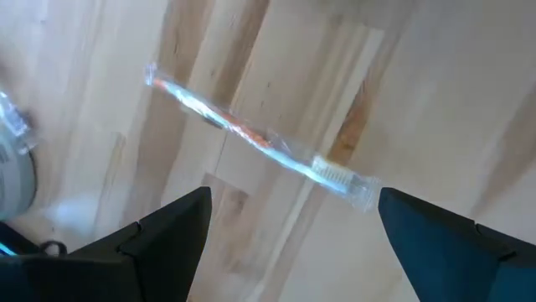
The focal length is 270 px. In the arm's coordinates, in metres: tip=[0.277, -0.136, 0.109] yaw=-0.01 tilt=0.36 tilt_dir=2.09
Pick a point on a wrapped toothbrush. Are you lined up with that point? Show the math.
Wrapped toothbrush: pixel (260, 143)
Where the gripper would land: (308, 172)
Gap right in the image ≈ -0.038 m
Gap up in the image ≈ 0.022 m
Image right, in the arm's axes = (cos(yaw), sin(yaw)) = (cos(-0.01), sin(-0.01)) = (1.000, -0.010)
Image up, in the arm's axes = (-sin(yaw), cos(yaw)) = (0.010, 1.000)
Move = gap right × image right + gap up × image up = -0.038 × (1.000, -0.010) + 0.022 × (0.010, 1.000) = (-0.038, 0.022) m
New position = tip + move = (0.277, -0.136) + (-0.038, 0.022) = (0.239, -0.114) m
Distance to move = √((-0.038)² + 0.022²) = 0.044 m
Lined up (within 0.02 m)? 0.044 ≥ 0.02, so no
